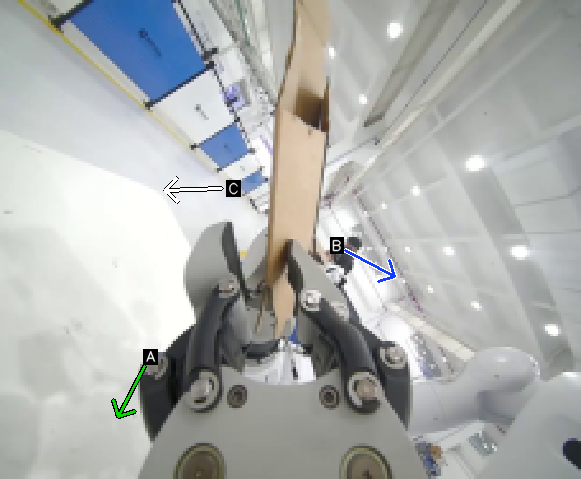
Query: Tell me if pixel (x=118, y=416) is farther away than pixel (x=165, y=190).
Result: no
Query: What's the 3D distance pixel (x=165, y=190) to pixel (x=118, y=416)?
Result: about 8.0 ft
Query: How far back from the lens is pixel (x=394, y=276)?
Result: about 24.0 ft
